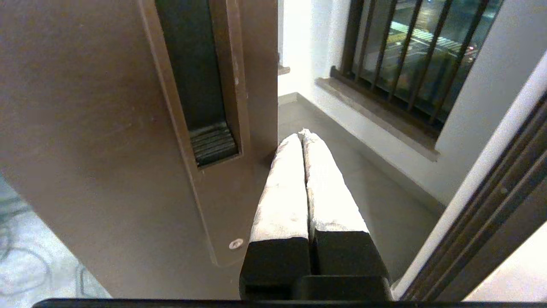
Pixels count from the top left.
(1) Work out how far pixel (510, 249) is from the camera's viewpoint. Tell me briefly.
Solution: Its depth is about 24.9 inches.
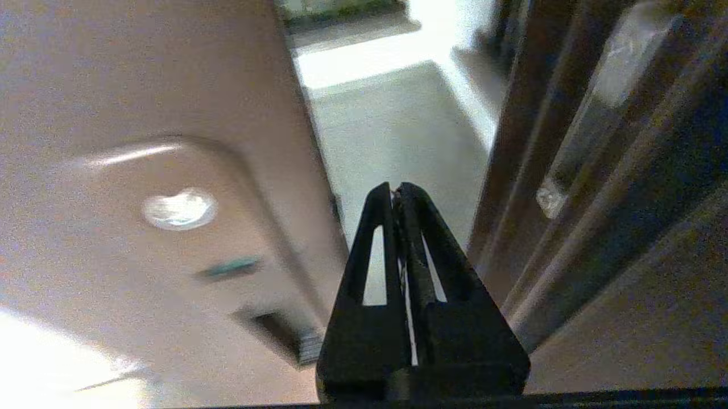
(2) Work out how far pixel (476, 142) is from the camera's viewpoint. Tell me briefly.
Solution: Its depth is about 54.1 inches.
